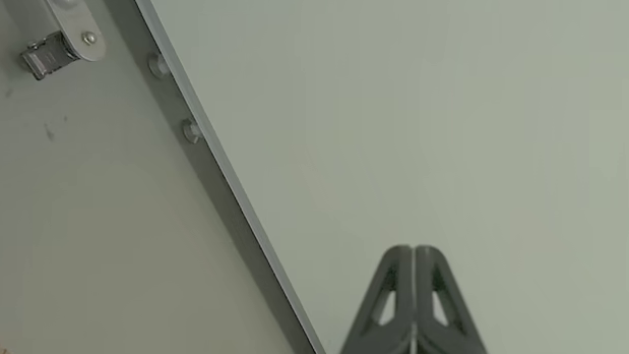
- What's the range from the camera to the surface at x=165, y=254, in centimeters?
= 71.5
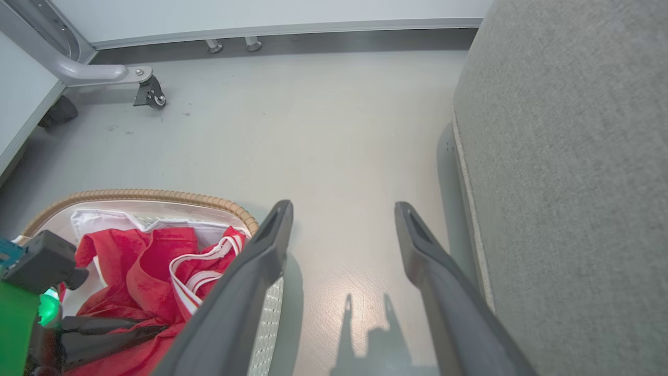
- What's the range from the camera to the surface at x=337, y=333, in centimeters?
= 32.6
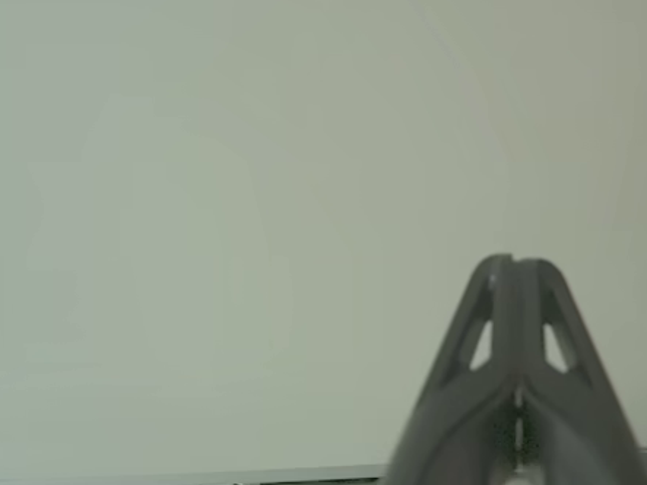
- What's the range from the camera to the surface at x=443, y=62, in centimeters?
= 64.2
